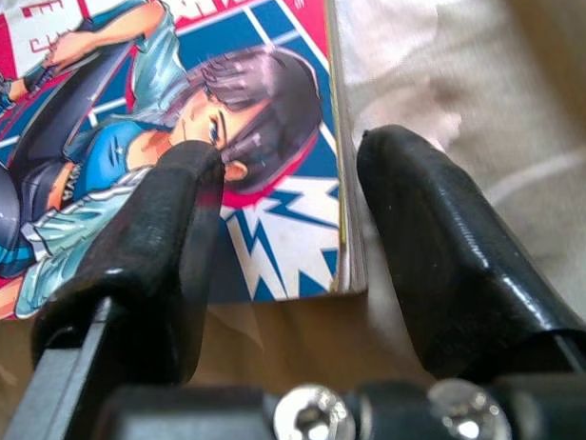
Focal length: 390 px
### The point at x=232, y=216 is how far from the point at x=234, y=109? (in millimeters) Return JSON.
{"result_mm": 38}

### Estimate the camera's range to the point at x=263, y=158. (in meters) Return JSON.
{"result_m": 0.112}

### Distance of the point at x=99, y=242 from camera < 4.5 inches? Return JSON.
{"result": true}

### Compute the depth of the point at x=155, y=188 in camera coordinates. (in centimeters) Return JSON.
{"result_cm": 6.8}

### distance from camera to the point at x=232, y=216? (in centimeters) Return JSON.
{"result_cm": 10.9}

